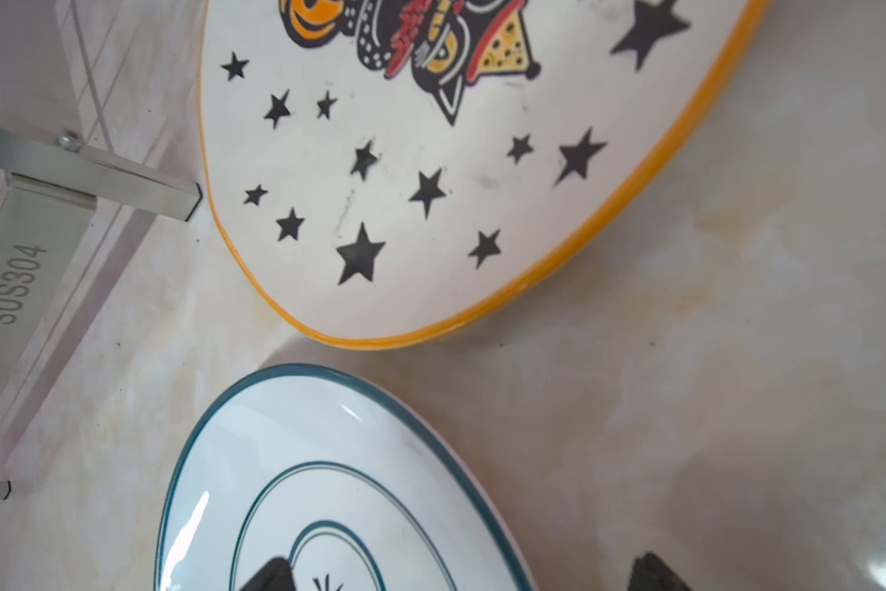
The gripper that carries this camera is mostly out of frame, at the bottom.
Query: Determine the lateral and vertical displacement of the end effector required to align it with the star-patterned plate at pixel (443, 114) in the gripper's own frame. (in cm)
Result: 0.3 cm left and 8.8 cm up
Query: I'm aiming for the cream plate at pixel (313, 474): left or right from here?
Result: left
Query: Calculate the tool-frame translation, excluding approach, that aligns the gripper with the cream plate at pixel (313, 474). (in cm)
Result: 5.7 cm left and 3.5 cm down
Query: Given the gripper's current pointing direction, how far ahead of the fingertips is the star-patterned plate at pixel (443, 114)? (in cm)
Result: 9.3 cm
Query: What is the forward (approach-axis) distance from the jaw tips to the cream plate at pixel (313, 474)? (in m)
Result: 0.071 m
